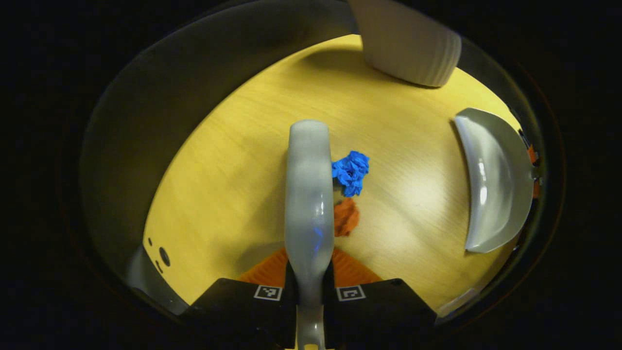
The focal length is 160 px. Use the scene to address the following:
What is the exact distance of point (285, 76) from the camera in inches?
8.99

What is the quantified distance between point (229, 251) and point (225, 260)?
0.019 meters

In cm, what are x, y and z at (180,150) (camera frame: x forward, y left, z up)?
(23.4, 27.3, 6.6)

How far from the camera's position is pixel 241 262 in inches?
5.72

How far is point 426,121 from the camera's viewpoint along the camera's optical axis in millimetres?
151

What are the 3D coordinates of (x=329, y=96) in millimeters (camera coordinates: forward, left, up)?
(190, -26, 130)

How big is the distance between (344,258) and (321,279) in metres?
0.028

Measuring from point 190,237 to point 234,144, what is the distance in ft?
0.587

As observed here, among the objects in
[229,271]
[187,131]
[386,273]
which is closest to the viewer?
[386,273]

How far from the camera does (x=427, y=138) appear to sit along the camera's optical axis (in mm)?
145

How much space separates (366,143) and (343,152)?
0.029m

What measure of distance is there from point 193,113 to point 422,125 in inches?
15.01

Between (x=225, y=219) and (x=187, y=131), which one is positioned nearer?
(x=225, y=219)

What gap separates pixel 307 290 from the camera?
86 millimetres

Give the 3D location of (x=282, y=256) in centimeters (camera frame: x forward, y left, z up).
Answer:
(11.3, 2.4, -7.5)

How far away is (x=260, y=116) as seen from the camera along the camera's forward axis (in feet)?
0.666

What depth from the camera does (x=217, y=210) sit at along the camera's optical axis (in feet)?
0.563

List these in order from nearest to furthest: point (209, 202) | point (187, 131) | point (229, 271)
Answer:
1. point (229, 271)
2. point (209, 202)
3. point (187, 131)

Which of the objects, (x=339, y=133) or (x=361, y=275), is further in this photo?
(x=339, y=133)

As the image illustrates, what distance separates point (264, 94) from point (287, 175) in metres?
0.197

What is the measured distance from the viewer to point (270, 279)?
8.0cm

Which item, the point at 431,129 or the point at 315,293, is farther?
the point at 431,129

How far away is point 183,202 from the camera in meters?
0.191
